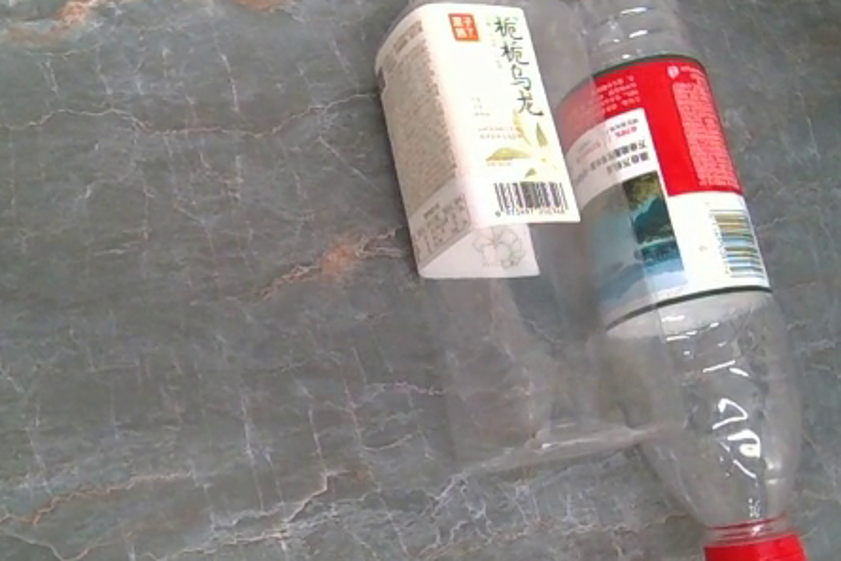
<question>How long is it, the white label at (480, 165)? Tell me briefly.</question>
<answer>End to end, the white label at (480, 165) spans about 9.3 centimetres.</answer>
<question>the white label at (480, 165), width
Tell me briefly.</question>
<answer>A gripper closing on the white label at (480, 165) needs an opening of about 5.4 centimetres.</answer>
